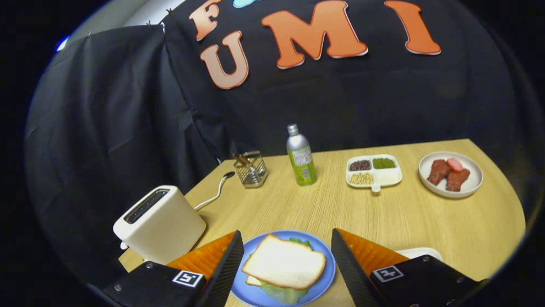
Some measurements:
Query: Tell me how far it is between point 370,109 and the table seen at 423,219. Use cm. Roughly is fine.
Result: 49 centimetres
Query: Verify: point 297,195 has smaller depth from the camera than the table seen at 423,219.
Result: No
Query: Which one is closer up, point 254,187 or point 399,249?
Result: Point 399,249
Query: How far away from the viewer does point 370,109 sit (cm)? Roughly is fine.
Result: 59 centimetres
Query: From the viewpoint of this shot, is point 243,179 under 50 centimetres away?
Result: No
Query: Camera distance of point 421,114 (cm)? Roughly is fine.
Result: 49 centimetres
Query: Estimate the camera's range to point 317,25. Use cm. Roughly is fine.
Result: 50 centimetres
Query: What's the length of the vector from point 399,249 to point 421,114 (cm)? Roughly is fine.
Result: 57 centimetres
